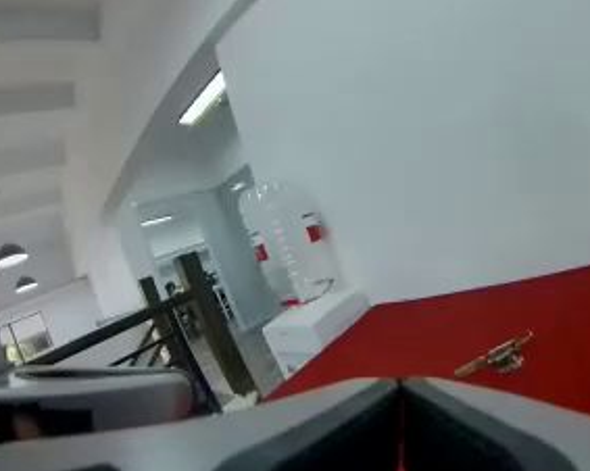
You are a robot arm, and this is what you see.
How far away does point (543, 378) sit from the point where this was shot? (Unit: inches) Depth: 15.1 inches.
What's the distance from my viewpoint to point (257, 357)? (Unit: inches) Close to 152.7 inches.
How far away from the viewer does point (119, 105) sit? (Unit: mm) Depth: 2587 millimetres.
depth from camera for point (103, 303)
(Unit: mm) Its depth is about 4773 millimetres.
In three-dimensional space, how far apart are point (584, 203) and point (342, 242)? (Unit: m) Around 0.833 metres.
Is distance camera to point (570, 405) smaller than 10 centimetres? nope
